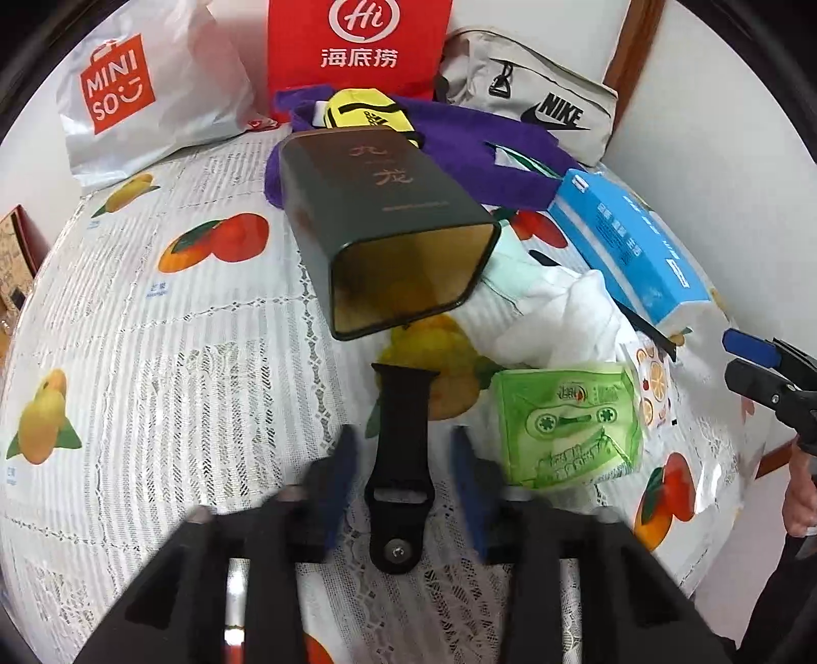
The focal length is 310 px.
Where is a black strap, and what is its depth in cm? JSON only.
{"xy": [401, 460], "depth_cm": 12.1}
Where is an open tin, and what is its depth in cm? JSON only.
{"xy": [393, 235], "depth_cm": 10.8}
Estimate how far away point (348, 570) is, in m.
0.100
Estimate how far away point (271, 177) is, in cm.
18.2
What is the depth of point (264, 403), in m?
0.130
